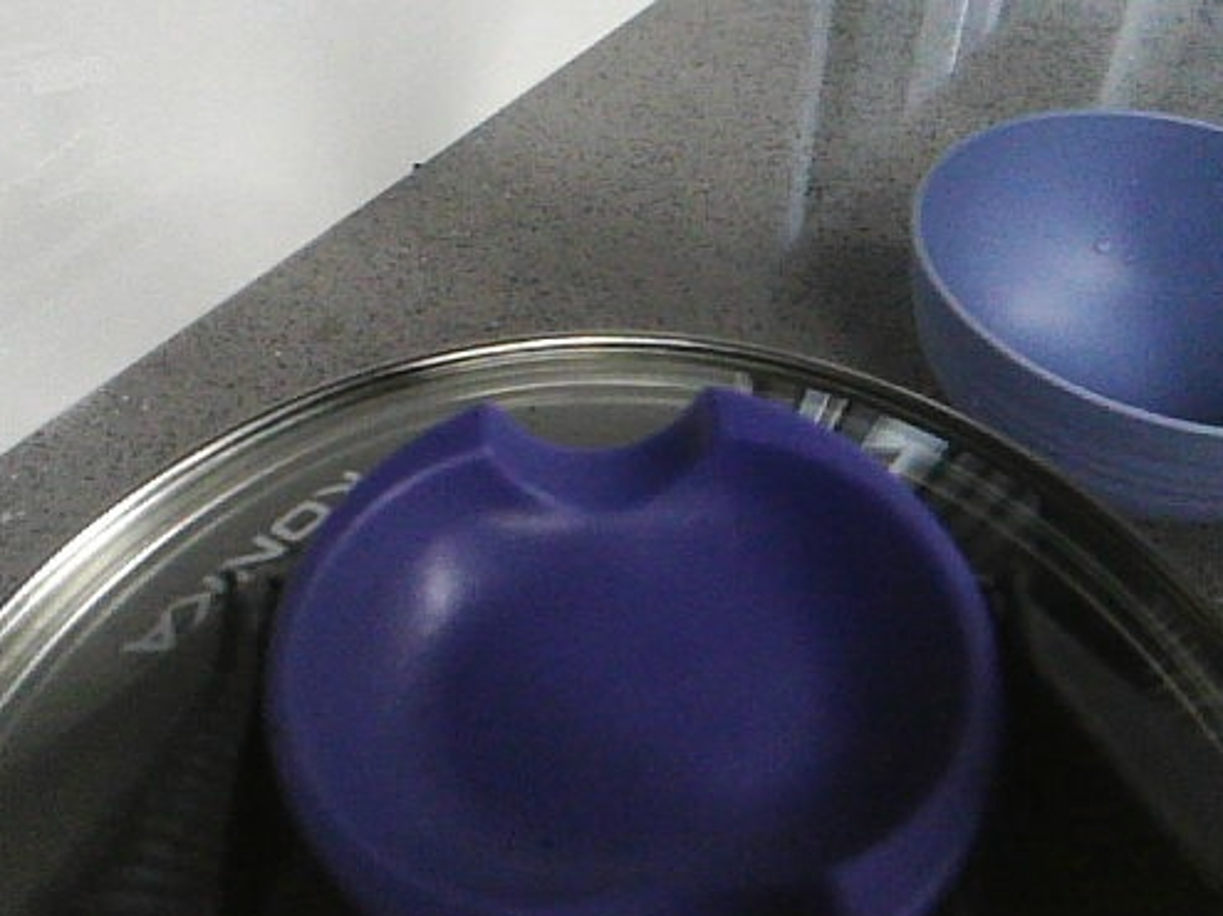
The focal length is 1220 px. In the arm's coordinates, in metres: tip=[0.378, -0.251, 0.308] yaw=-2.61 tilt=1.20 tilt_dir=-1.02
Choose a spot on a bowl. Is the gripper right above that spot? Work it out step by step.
Bowl: at (1182, 308)
Going straight down, the gripper lands at: (631, 654)
Error right in the picture ≈ 0.179 m
Error up in the picture ≈ 0.237 m
Picture right, in the arm's axes = (cos(yaw), sin(yaw)) = (cos(-2.61), sin(-2.61)) = (-0.862, -0.507)
Picture up, in the arm's axes = (-sin(yaw), cos(yaw)) = (0.507, -0.862)
Move = error right · picture right + error up · picture up = 0.179 · (-0.862, -0.507) + 0.237 · (0.507, -0.862) = (-0.034, -0.295) m
Goal = tip + move = (0.378, -0.251) + (-0.034, -0.295) = (0.344, -0.546) m
Distance to move = √((-0.034)² + (-0.295)²) = 0.297 m
Lined up (within 0.02 m)? 0.297 ≥ 0.02, so no
